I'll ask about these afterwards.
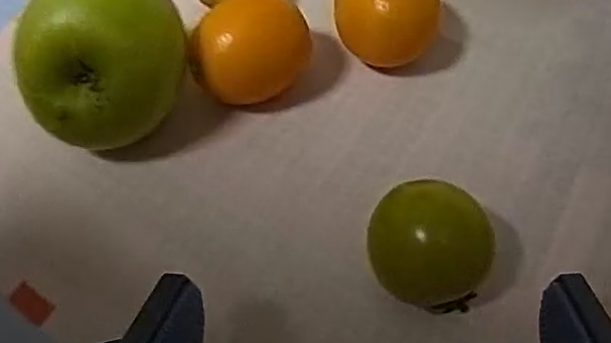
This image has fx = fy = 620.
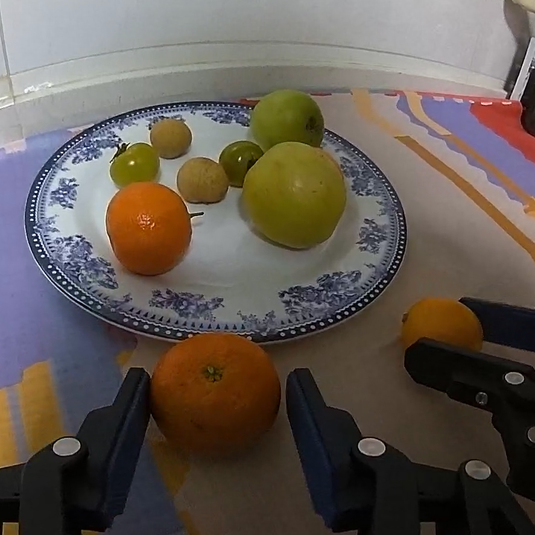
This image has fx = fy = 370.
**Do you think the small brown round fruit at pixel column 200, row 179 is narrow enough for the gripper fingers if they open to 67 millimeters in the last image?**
Yes.

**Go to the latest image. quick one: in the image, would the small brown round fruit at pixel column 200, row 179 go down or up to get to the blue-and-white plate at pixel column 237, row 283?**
Down.

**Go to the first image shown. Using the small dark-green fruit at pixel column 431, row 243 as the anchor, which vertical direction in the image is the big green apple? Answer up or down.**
Up.

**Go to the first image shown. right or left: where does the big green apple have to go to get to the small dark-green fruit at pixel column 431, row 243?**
Right.

